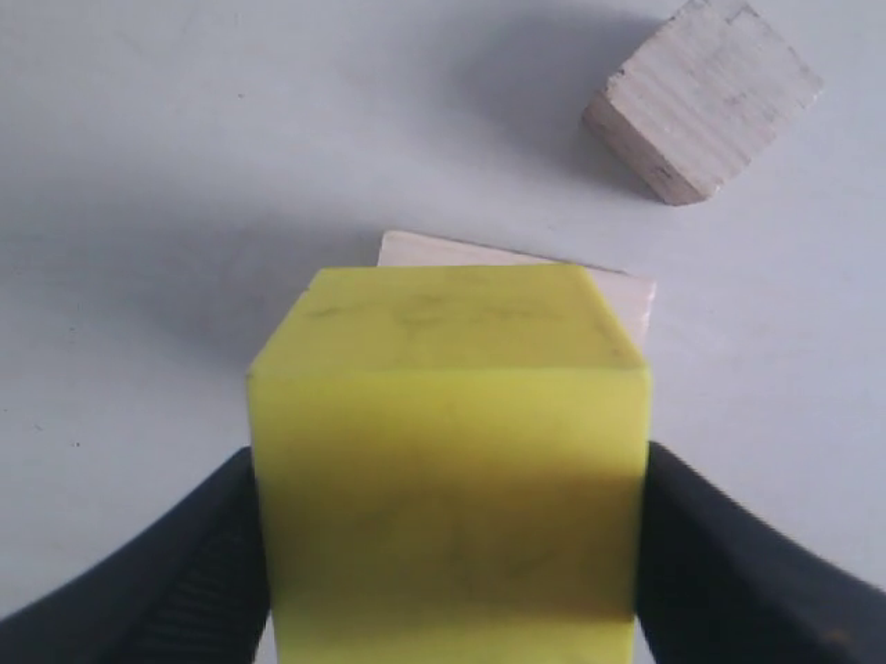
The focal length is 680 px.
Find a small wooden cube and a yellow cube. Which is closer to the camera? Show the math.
Small wooden cube: pixel (715, 83), depth ≈ 21.5 cm
Yellow cube: pixel (450, 415), depth ≈ 9.2 cm
Compare the depths: 9.2 < 21.5
Closer: yellow cube
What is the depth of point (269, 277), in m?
0.293
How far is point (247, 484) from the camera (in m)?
0.099
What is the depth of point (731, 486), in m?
0.275
